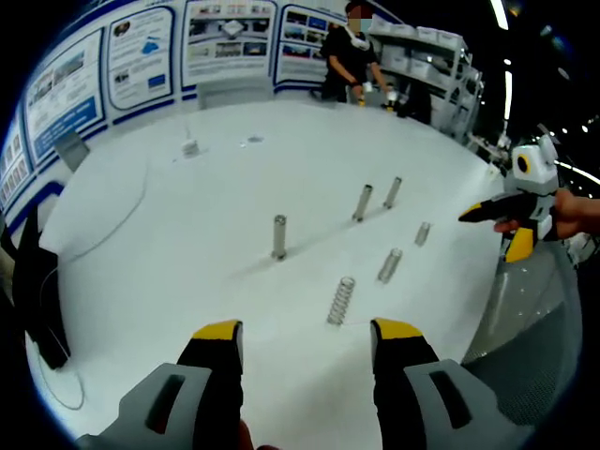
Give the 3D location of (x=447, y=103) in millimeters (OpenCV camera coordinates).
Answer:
(1567, -1368, 1407)

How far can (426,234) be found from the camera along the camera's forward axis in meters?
0.267

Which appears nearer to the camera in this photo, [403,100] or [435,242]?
[435,242]

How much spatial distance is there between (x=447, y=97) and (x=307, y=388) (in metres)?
2.442

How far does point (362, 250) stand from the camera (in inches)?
9.61

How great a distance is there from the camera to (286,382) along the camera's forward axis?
0.131m

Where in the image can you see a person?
(349, 52)

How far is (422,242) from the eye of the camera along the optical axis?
0.260 meters

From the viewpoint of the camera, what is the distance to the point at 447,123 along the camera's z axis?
1788 mm

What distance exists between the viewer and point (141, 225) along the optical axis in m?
0.228

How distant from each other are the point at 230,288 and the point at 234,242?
6.3 centimetres

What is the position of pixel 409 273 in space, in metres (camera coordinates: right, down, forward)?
(0.135, 0.056, 0.225)

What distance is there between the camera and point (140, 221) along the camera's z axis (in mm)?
232

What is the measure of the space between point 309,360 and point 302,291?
2.84 inches

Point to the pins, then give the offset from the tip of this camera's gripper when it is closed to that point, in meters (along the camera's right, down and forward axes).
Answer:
[277, 235], offset (-0.028, -0.052, 0.078)

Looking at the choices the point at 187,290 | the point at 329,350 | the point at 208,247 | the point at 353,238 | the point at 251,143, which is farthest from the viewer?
the point at 251,143

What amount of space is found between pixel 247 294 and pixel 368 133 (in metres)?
0.679

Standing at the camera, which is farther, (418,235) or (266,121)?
(266,121)

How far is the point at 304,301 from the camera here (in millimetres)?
190
